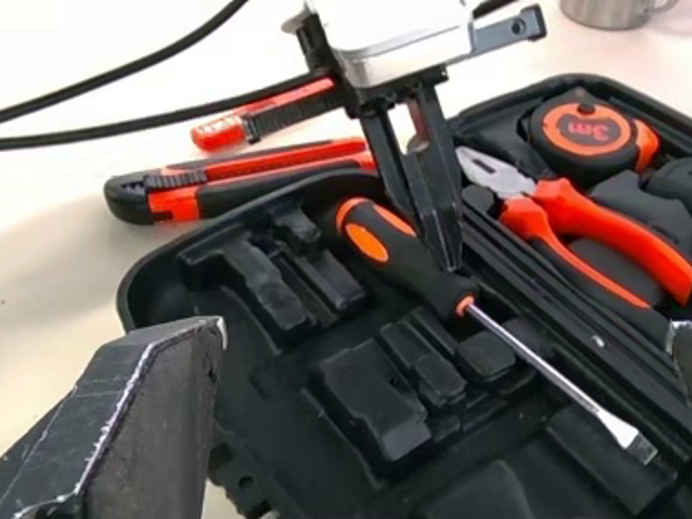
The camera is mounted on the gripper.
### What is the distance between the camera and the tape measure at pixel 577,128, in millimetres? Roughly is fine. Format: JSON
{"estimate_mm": 373}

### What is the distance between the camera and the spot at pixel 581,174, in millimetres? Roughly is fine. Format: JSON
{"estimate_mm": 355}

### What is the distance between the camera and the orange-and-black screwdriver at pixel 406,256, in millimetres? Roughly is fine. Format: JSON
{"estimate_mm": 310}

